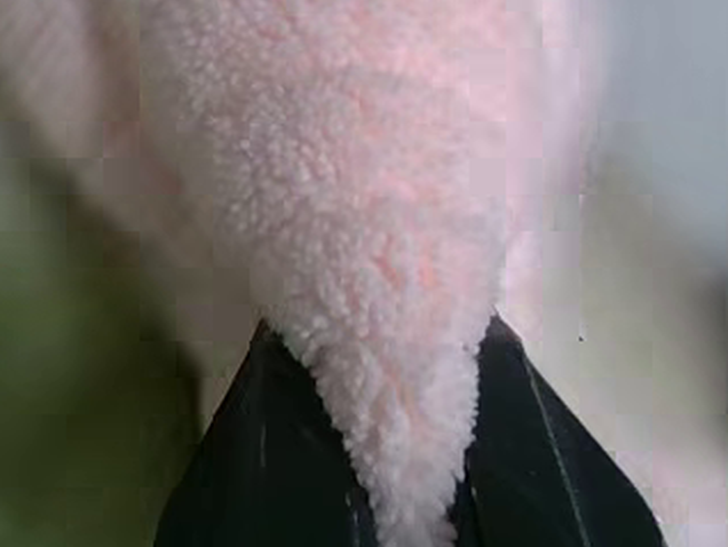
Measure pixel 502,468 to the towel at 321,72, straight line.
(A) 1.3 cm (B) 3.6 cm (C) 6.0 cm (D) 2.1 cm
(B)
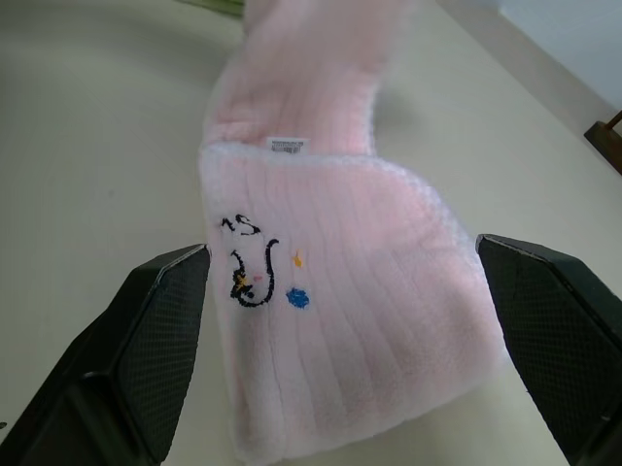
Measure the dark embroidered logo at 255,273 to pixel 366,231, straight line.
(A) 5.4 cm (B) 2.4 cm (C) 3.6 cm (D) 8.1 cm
(A)
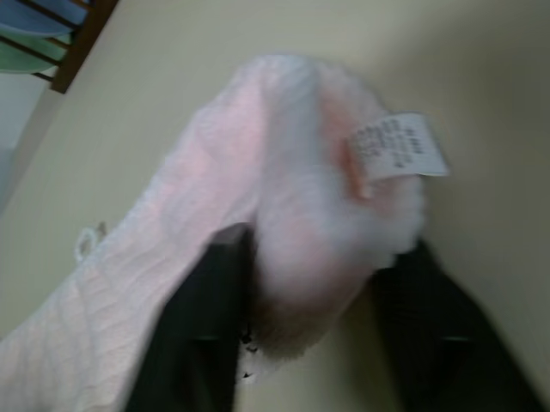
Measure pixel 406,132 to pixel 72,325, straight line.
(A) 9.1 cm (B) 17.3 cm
(B)
